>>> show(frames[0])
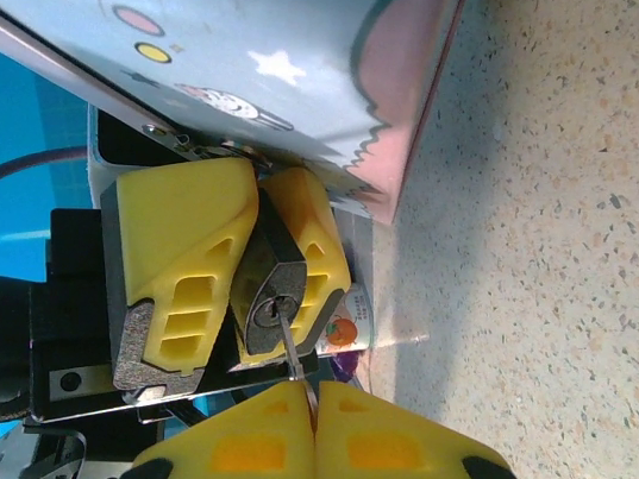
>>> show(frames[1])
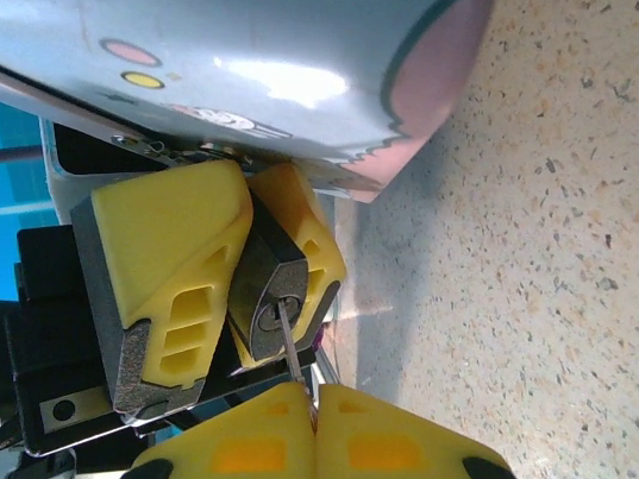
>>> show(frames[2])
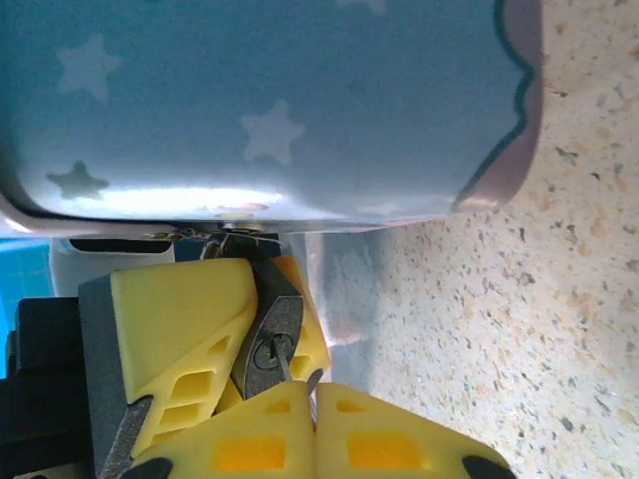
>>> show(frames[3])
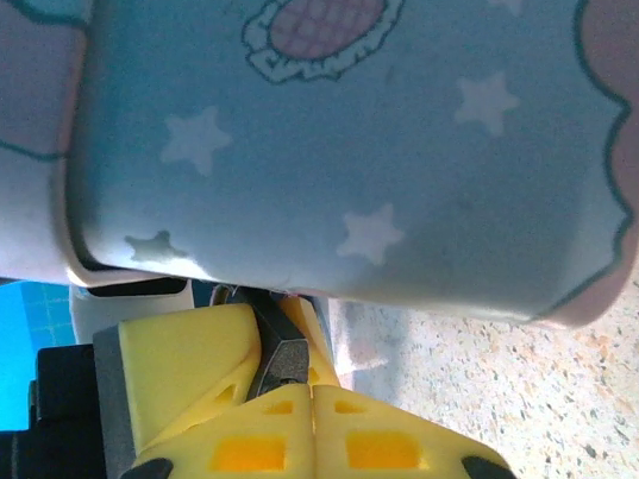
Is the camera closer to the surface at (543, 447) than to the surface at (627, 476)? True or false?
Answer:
False
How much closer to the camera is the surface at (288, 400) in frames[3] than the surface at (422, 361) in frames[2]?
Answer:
12.2 cm
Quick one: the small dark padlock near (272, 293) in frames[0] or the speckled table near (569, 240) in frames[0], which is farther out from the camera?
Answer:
The speckled table
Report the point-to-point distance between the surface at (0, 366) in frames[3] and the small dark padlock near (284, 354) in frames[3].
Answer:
75.2 cm
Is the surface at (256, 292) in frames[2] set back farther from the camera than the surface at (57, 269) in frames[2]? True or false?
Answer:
False
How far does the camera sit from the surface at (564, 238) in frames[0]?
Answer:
16.6 cm
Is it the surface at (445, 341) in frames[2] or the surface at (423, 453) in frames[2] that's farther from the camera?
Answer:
The surface at (445, 341) in frames[2]
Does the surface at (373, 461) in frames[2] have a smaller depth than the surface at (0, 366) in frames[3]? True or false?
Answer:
True
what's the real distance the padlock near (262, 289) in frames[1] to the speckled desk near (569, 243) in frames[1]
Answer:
9.5 cm
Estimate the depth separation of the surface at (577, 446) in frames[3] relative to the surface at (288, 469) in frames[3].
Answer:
7.4 cm
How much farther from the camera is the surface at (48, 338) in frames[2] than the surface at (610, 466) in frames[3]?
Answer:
2.5 cm
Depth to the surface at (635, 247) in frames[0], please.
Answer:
13.5 cm
